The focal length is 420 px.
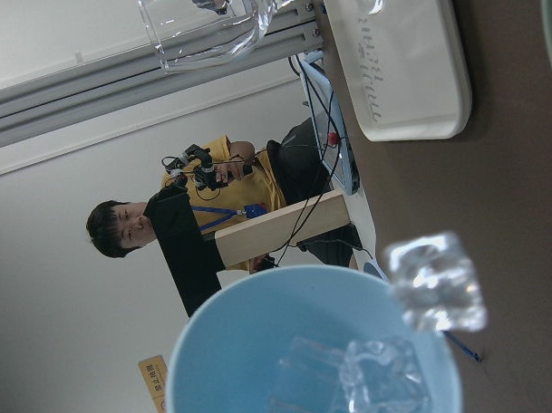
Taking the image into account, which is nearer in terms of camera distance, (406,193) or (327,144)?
(406,193)

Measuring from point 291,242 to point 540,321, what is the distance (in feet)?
3.14

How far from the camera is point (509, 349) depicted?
0.35 m

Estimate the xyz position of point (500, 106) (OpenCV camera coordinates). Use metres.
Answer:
(0.139, -0.062, 0.261)

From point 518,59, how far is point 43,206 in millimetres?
2589

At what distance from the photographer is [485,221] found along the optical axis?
0.32 metres

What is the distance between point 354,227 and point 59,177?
1.86m

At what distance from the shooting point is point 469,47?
0.893ft

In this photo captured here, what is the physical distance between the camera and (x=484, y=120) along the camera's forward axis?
281mm

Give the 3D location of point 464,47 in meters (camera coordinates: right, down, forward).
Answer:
(0.124, -0.104, 0.276)

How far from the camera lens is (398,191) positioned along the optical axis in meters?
0.48

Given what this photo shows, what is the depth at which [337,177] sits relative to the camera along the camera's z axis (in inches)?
42.87

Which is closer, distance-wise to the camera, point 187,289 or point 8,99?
point 8,99

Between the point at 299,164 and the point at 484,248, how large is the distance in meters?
1.14

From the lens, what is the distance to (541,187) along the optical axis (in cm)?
24.9

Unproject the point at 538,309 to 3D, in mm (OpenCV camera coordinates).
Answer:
(184, 72, 292)

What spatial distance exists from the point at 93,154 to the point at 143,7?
2.24 meters

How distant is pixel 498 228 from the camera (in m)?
0.31

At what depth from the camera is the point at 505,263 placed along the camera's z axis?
31.4 cm

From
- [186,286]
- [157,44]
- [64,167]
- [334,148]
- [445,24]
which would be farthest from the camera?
[64,167]

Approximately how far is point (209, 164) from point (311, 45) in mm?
744

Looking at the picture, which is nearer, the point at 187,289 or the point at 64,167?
the point at 187,289

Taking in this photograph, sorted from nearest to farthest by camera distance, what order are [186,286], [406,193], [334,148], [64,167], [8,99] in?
[406,193]
[8,99]
[334,148]
[186,286]
[64,167]
